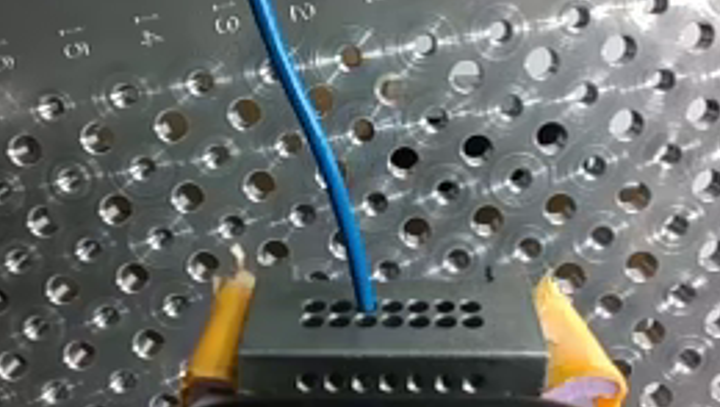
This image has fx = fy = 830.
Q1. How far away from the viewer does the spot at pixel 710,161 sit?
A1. 22.2 centimeters

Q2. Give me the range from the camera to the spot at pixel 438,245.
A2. 23.0 centimeters

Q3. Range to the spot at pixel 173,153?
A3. 22.6 centimeters

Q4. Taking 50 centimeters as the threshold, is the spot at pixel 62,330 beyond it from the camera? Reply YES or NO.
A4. NO

